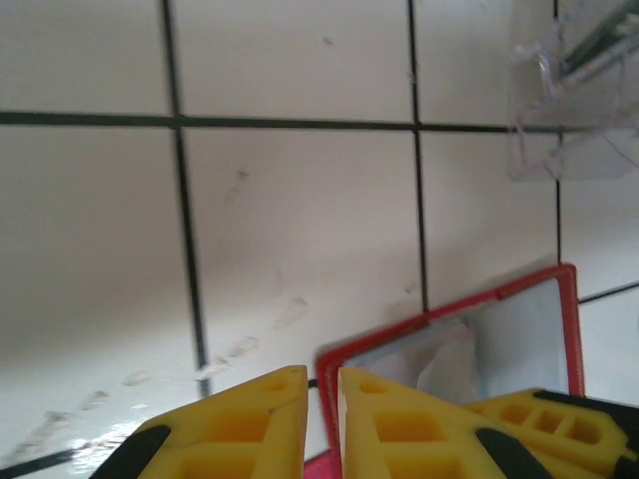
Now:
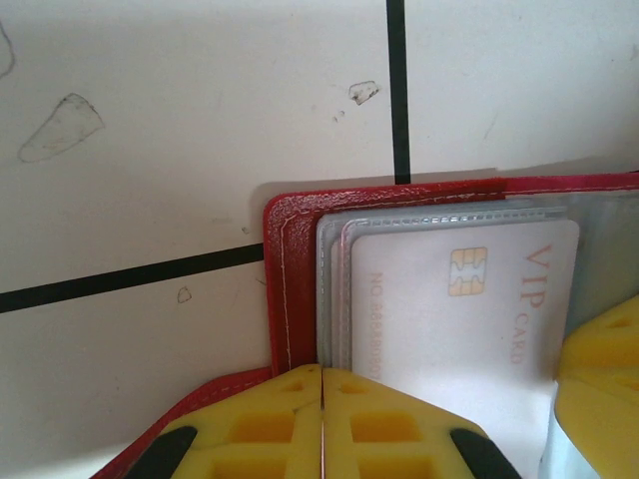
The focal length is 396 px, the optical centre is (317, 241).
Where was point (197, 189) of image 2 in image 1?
[341, 337]
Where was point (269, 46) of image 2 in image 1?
[374, 271]
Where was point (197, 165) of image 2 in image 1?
[342, 326]
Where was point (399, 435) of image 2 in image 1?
on the gripper
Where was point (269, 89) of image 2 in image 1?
[373, 289]
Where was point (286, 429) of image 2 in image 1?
on the gripper
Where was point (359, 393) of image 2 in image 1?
on the gripper
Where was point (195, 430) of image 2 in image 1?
on the gripper
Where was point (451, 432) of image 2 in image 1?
on the gripper
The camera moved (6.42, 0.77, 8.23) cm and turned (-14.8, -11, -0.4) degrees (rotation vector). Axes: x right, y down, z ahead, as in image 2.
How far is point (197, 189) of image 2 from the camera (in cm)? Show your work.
In image 1: (341, 337)
Lens distortion: small
With the camera's turn undone = (341, 337) rotated by (14.8, 11, 0.4) degrees = (417, 234)
Parallax in x = 417 - 197 = 220 px
Pixels from centre = 417 - 317 = 100 px
Depth = (focal length * move right - pixels from centre * move ahead) / parallax = (396 * 6.42 - 100 * 8.23) / 220 = (2542.32 - 823) / 220 = 1719.32 / 220 = 7.8 cm
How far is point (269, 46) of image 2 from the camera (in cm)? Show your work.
In image 1: (374, 271)
Lens distortion: small
With the camera's turn undone = (374, 271) rotated by (14.8, 11, 0.4) degrees = (457, 167)
Parallax in x = 457 - 269 = 188 px
Pixels from centre = 457 - 317 = 140 px
Depth = (focal length * move right - pixels from centre * move ahead) / parallax = (396 * 6.42 - 140 * 8.23) / 188 = (2542.32 - 1152.2) / 188 = 1390.12 / 188 = 7.4 cm
